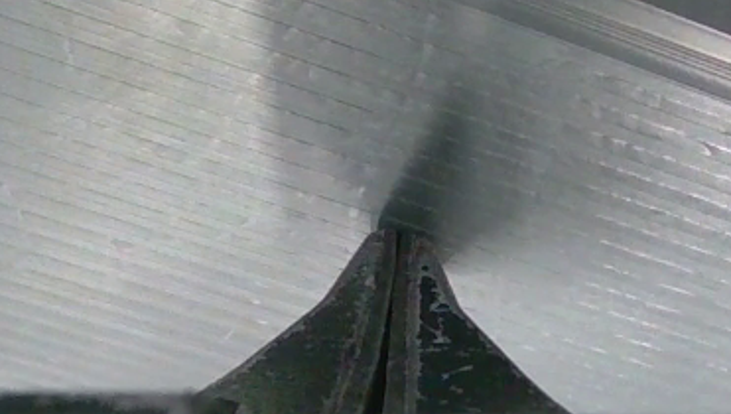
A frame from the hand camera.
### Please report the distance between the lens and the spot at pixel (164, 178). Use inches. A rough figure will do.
6

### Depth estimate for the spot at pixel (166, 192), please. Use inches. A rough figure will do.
6

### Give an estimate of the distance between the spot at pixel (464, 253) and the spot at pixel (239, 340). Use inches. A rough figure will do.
2

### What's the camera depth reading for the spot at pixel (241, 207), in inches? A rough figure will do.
6

